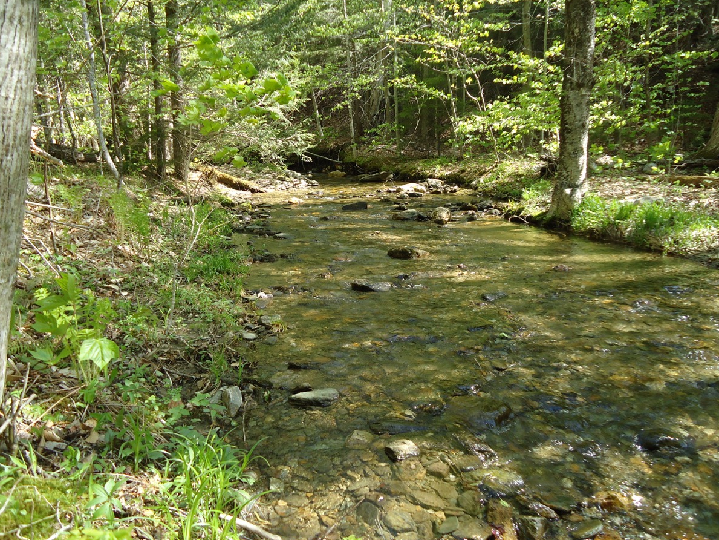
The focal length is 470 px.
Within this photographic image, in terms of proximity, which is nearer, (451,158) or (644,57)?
(644,57)

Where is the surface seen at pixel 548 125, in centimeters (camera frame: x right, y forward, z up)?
(482, 1205, 370)

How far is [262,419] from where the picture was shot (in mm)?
3713

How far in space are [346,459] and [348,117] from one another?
33.0 m

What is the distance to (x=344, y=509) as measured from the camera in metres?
2.83

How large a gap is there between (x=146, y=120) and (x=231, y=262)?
7.73 meters

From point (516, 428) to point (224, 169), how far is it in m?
17.1

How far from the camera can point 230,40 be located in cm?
1296

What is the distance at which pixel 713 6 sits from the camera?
1769cm

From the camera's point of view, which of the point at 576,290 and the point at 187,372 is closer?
the point at 187,372

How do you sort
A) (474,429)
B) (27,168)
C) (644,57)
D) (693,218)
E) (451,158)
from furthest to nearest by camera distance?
(451,158), (644,57), (693,218), (474,429), (27,168)

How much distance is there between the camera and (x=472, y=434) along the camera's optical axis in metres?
3.58

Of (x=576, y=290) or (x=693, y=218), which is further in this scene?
(x=693, y=218)

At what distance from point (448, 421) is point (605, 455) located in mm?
1105

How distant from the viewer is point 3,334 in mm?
2174

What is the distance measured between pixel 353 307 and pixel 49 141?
7512 mm

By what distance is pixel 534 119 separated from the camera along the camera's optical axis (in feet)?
38.9

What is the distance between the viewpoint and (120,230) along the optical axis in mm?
6586

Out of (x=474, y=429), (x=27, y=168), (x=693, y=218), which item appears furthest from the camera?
(x=693, y=218)

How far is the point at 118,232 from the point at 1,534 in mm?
5369

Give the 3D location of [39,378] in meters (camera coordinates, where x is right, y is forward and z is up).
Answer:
(-2.12, 3.13, -0.71)

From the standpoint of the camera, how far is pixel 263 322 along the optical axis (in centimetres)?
549

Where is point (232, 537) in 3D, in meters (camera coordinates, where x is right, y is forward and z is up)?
(-0.61, 2.29, -1.29)
